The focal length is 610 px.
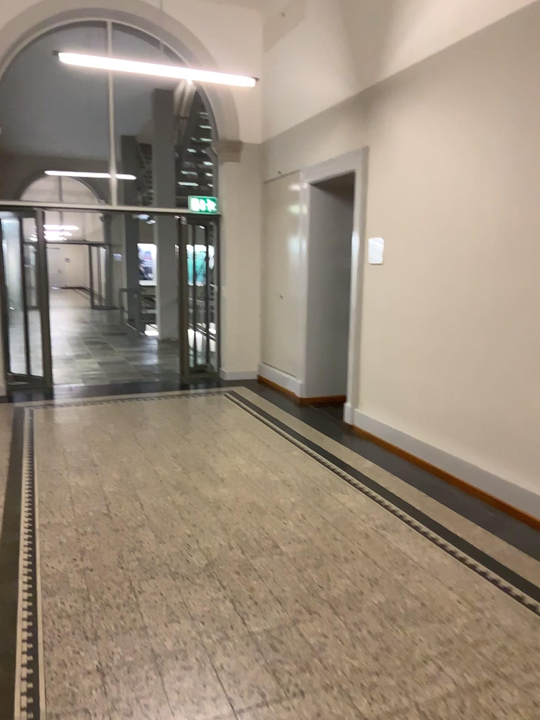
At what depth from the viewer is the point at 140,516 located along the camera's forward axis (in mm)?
3684

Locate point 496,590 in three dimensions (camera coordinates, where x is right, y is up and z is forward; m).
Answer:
(1.08, -1.10, 2.90)

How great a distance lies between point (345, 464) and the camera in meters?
4.67

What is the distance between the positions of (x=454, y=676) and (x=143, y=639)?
1224 millimetres

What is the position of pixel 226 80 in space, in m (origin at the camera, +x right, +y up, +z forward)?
(-0.35, 2.24, 4.83)

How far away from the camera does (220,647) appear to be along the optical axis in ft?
8.00

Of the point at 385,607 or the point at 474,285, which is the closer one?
the point at 385,607

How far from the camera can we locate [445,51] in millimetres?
4213

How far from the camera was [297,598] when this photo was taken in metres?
2.80

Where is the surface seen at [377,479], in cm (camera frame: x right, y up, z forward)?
(77, -86, 437)

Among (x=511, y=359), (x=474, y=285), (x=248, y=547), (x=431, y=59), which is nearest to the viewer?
(x=248, y=547)

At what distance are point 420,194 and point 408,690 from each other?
3.46 m

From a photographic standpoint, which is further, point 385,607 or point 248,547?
point 248,547

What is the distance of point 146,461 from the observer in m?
4.66

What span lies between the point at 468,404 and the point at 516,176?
4.94 ft

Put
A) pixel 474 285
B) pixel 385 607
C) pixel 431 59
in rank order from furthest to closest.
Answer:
pixel 431 59, pixel 474 285, pixel 385 607

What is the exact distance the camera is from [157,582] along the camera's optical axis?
2927mm

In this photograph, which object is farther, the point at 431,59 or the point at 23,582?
the point at 431,59

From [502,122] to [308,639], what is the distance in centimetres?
315

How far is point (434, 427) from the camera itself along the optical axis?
454 centimetres

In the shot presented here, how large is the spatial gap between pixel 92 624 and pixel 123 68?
12.3 feet

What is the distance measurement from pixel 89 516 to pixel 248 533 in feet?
3.25

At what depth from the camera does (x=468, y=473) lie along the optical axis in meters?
4.16
